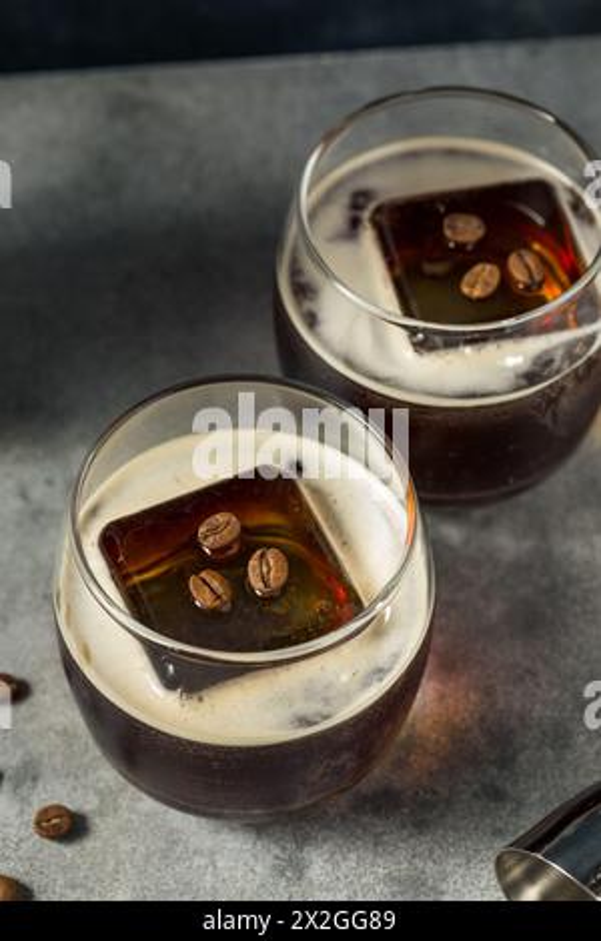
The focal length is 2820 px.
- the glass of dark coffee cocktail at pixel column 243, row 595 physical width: 8.9 centimetres
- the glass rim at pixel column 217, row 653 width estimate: 7.8 centimetres
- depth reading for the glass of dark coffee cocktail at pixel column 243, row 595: 67.0 centimetres
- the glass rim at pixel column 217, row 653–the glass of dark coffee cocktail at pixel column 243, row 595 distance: 3.8 centimetres
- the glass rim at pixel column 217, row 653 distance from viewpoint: 63.4 centimetres
